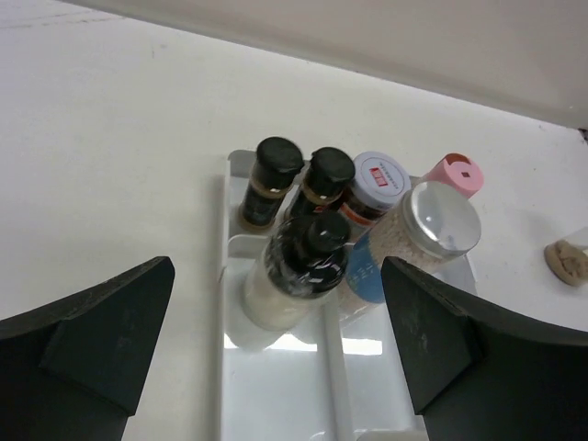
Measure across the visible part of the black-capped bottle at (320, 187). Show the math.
True size ≈ 3.5 cm
Endpoints: (303, 180), (339, 196)
Size in pixels = √((339 - 303)² + (196 - 180)²) = 39 px
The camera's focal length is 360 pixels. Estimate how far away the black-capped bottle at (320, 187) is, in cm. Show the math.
Distance from the camera = focal length × true size / size in pixels = 360 × 3.5 / 39 = 32.3 cm
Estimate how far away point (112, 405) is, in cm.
10.2
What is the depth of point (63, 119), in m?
0.378
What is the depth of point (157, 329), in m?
0.136
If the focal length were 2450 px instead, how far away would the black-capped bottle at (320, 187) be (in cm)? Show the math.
Distance from the camera = focal length × true size / size in pixels = 2450 × 3.5 / 39 = 219.9 cm
